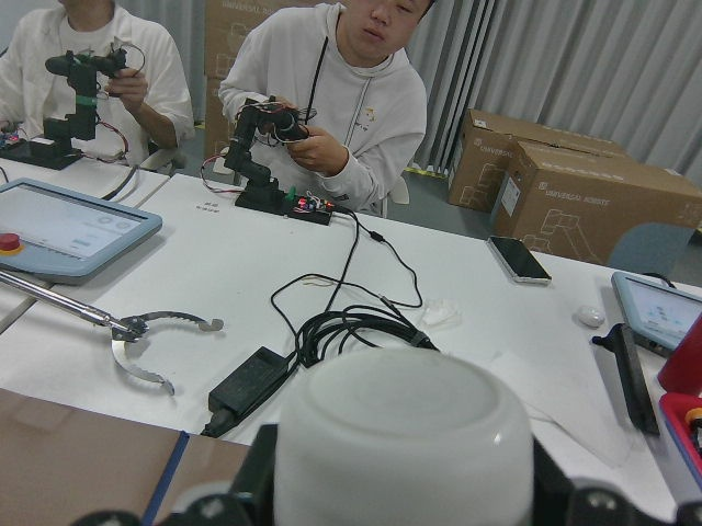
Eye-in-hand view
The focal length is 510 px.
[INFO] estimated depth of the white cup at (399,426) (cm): 10
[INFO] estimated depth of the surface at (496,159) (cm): 290
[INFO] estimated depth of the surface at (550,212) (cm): 255
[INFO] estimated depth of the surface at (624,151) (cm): 299
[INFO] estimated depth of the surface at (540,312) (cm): 92
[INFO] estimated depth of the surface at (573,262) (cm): 111
